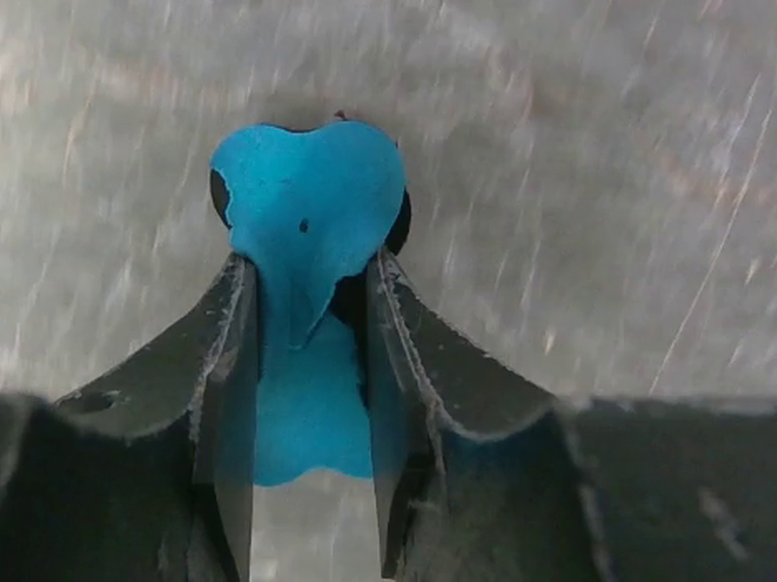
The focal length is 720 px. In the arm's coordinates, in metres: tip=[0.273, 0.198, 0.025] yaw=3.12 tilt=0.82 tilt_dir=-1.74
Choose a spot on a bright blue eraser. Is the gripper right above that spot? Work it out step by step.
Bright blue eraser: pixel (308, 193)
Where the gripper would land: (316, 266)
Offset right in the image ~ -0.004 m
Offset up in the image ~ 0.016 m
Image right, in the arm's axes = (cos(yaw), sin(yaw)) = (cos(3.12), sin(3.12)) = (-1.000, 0.022)
Image up, in the arm's axes = (-sin(yaw), cos(yaw)) = (-0.022, -1.000)
Move = offset right * image right + offset up * image up = -0.004 * (-1.000, 0.022) + 0.016 * (-0.022, -1.000) = (0.004, -0.016) m
New position = tip + move = (0.273, 0.198) + (0.004, -0.016) = (0.277, 0.182) m
Length of the move = sqrt(0.004**2 + (-0.016)**2) = 0.016 m
Lined up (within 0.02 m)? 0.016 < 0.02, so yes
